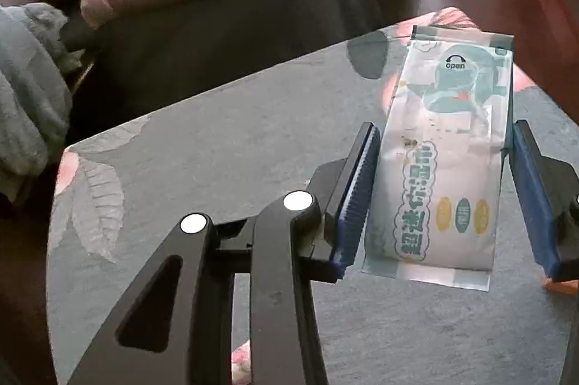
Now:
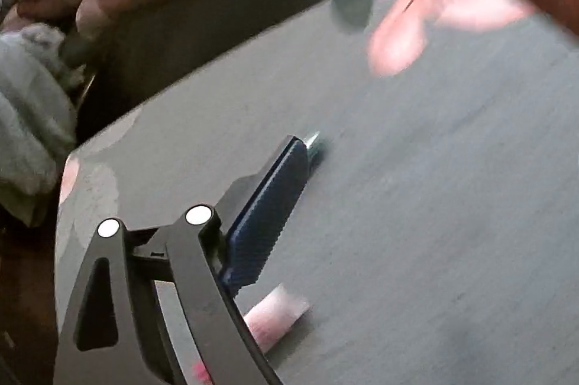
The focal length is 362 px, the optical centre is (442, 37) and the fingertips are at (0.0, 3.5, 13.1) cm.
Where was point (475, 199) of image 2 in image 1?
[468, 246]
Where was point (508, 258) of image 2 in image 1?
[492, 298]
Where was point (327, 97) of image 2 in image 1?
[341, 137]
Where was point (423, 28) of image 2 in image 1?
[436, 83]
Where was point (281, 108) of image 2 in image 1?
[296, 141]
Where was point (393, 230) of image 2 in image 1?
[394, 267]
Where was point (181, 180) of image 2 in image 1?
[191, 194]
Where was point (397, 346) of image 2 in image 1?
[393, 364]
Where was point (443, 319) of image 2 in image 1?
[434, 344]
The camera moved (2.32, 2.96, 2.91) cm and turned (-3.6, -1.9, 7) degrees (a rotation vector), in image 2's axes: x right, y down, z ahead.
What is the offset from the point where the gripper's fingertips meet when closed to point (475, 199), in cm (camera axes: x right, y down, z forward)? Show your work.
In image 1: (468, 246)
Lens distortion: too large to triangulate
Estimated depth ~ 18.9 cm
Right of the camera ~ 1.9 cm
Down from the camera ~ 9.1 cm
Offset = (right, down, depth) - fingertips = (1.9, 9.1, 18.9) - (0.0, 3.5, 13.1) = (1.9, 5.6, 5.8) cm
Between the fingers? no
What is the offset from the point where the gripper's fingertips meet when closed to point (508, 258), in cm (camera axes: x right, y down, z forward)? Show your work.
In image 1: (492, 298)
Lens distortion: too large to triangulate
Estimated depth ~ 15.9 cm
Right of the camera ~ 3.4 cm
Down from the camera ~ 11.4 cm
Offset = (right, down, depth) - fingertips = (3.4, 11.4, 15.9) - (0.0, 3.5, 13.1) = (3.4, 7.9, 2.8) cm
Between the fingers? no
